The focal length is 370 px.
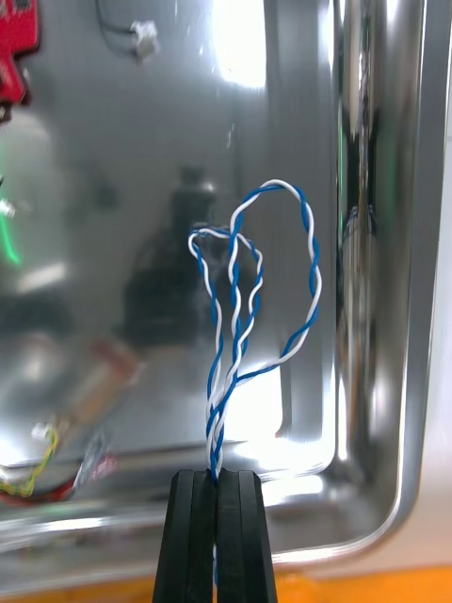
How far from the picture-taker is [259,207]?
16.0 centimetres

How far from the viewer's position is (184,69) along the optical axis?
0.474 feet

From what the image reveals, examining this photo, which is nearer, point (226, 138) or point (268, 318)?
point (226, 138)

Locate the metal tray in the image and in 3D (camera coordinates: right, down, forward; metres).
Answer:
[378,236], at (0.066, -0.027, 0.153)

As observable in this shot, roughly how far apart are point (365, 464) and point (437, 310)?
0.08m

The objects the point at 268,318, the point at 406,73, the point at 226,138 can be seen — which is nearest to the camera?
the point at 406,73

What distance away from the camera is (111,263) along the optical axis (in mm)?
161

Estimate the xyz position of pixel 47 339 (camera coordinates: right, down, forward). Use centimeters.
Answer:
(-7.7, 1.7, 16.8)

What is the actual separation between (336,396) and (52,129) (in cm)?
17.4

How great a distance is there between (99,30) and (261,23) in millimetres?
62

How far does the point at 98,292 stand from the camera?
0.16 metres

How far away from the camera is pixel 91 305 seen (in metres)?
0.17

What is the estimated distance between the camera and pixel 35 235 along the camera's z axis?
0.512ft

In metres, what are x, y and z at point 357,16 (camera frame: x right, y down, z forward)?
(0.053, -0.108, 0.139)

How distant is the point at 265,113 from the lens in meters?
0.15

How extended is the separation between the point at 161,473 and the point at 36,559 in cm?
7.1

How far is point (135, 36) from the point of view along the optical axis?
0.14 meters

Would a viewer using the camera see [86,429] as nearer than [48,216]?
No
